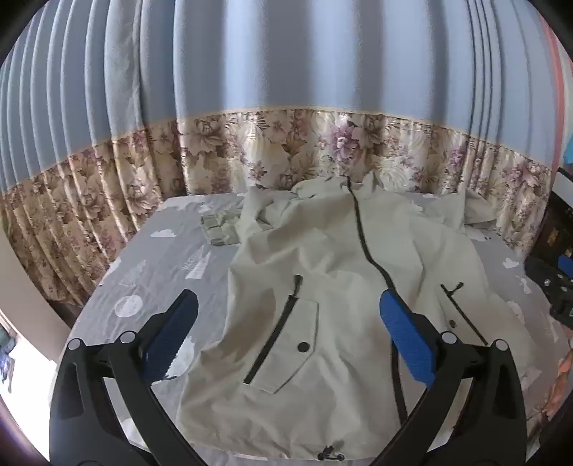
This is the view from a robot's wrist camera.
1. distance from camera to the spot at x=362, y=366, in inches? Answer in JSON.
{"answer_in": 8.4}
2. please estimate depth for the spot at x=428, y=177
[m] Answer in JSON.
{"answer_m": 0.736}
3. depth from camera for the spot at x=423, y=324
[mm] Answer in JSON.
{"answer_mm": 73}
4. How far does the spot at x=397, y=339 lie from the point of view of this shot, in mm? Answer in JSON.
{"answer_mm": 85}
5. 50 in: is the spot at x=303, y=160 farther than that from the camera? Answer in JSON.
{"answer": false}
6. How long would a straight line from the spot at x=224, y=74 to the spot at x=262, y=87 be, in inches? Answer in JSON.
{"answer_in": 6.1}
